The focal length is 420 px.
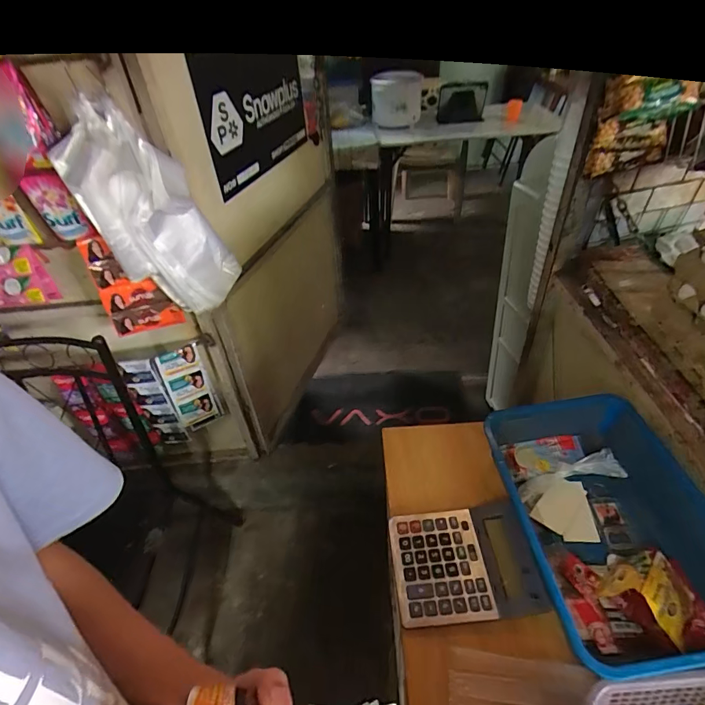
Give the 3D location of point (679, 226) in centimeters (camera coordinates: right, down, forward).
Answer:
(74.5, -28.6, 95.0)

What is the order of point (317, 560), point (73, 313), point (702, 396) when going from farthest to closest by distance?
1. point (317, 560)
2. point (73, 313)
3. point (702, 396)

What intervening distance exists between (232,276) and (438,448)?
1.762 ft

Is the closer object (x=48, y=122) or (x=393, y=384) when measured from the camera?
(x=48, y=122)

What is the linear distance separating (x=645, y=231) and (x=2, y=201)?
1.284m

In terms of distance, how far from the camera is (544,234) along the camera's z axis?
1.024 meters

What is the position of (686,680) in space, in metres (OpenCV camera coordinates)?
(0.343, 0.336, 0.428)

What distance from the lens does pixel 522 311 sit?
4.608 feet

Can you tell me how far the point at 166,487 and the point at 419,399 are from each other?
97.8 centimetres

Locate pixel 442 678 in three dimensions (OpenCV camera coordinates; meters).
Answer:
(0.108, 0.390, 0.499)

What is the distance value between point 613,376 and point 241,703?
976 mm

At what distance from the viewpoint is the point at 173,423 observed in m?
1.079

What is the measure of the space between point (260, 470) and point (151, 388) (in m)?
0.476

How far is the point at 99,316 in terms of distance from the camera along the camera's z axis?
930 mm

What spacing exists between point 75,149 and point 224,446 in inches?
35.01

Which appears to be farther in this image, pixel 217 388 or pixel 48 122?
pixel 217 388

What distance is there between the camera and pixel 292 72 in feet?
3.215

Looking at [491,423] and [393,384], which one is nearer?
[491,423]

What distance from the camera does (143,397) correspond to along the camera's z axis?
3.348ft

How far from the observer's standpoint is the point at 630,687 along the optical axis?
430mm

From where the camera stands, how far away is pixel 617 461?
2.154 feet

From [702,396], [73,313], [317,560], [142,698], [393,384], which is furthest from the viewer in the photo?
[393,384]

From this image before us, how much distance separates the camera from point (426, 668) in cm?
50.6
